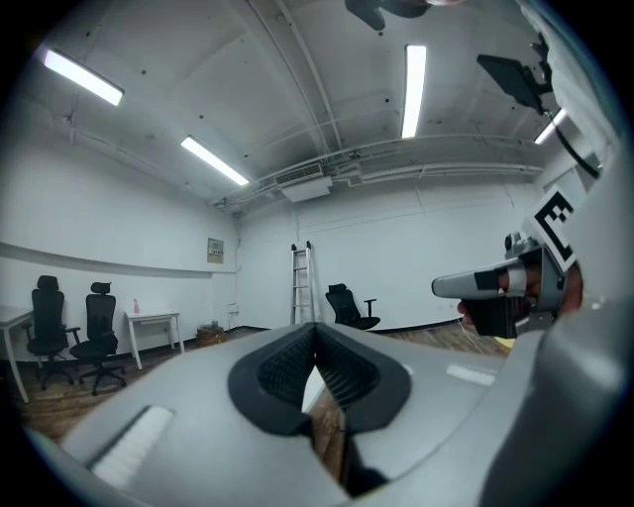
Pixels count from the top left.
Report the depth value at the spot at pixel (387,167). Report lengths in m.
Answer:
Its depth is about 2.220 m.
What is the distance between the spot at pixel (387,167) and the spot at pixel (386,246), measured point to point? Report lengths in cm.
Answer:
Roughly 136.5 cm in a straight line.
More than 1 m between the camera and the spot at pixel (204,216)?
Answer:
yes
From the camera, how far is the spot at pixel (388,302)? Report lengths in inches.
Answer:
Roughly 88.7 in from the viewpoint.
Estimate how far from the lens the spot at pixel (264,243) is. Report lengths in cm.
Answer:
About 316.2 cm.
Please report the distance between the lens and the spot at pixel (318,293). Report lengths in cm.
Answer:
It's roughly 266.6 cm from the lens.
